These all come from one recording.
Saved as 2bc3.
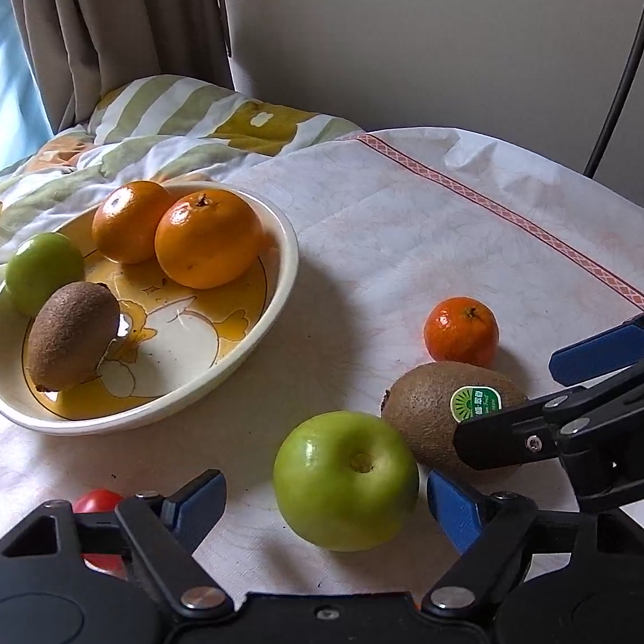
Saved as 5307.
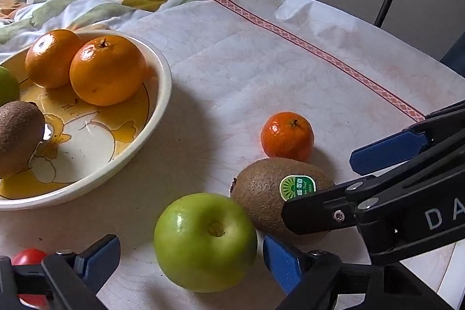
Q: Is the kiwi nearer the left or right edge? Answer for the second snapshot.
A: left
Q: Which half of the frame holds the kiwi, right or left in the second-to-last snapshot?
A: left
